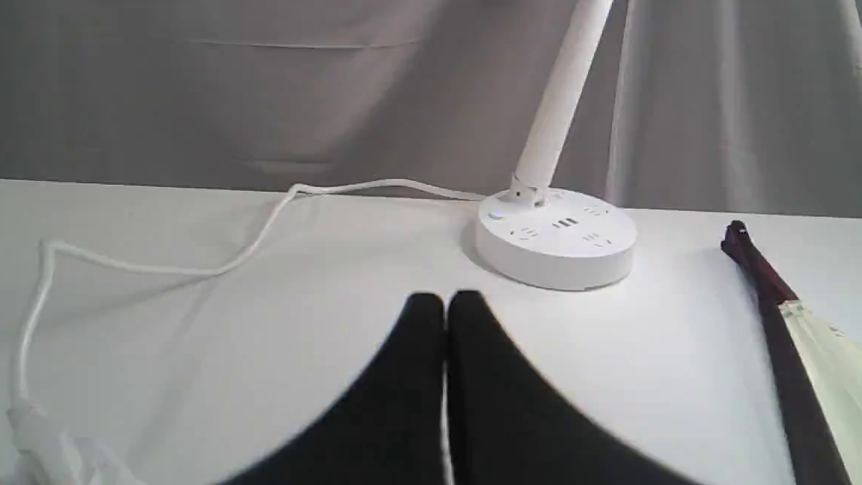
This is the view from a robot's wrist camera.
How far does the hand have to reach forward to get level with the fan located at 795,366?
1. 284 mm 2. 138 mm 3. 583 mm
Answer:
1
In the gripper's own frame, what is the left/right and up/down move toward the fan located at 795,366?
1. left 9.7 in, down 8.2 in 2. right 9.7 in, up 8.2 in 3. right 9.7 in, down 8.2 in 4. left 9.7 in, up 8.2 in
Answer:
3
